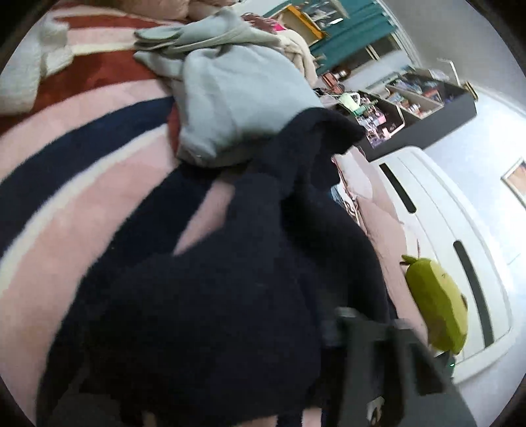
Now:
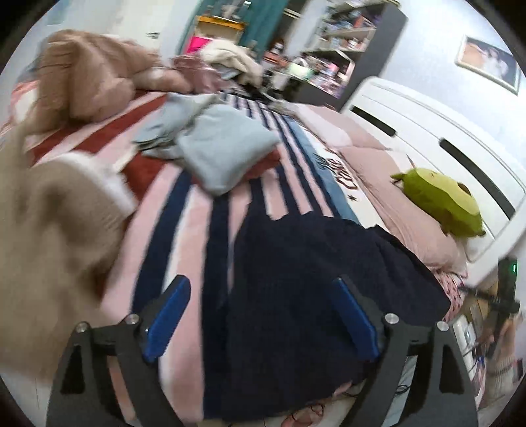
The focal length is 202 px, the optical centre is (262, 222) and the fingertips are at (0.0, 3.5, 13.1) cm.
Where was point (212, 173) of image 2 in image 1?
[208, 113]
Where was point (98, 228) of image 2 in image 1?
out of view
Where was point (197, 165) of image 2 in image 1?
[194, 92]
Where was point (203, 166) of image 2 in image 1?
[201, 97]
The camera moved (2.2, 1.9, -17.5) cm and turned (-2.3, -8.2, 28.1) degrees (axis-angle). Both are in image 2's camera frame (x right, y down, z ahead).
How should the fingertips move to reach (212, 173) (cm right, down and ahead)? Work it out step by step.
Match in image 1: (208, 113)
Lens distortion: significant, but it mostly cancels in the depth
Without the rotation = (208, 113) rotated by (2.3, 8.2, -28.1) degrees = (191, 139)
Shift in y = 139 − 173 = -34 px
Pixels from centre = 139 − 222 = -83 px
Depth = (focal length × move down − pixels from centre × move ahead) ÷ shift = (202 × 1.9 − (-83) × (-17.5)) ÷ (-34) = (383.8 − 1452.5) ÷ (-34) = -1068.7 ÷ (-34) = 31.4 cm
Right of the camera ≈ -8.1 cm
Down from the camera ≈ -8.0 cm
From the fingertips = (right, down, depth) − fingertips = (-8.1, -8.0, 31.4) − (0.0, 3.5, 13.1) = (-8.1, -11.5, 18.3) cm
Between the fingers? no
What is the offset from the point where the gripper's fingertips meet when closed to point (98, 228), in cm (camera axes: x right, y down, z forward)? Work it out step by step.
Match in image 1: out of view, so can't triangulate
Estimated depth ≈ 15.0 cm
Right of the camera ≈ -16.2 cm
Down from the camera ≈ 0.6 cm
From the fingertips = (right, down, depth) − fingertips = (-16.2, 0.6, 15.0) − (0.0, 3.5, 13.1) = (-16.2, -2.9, 1.9) cm
Between the fingers? no
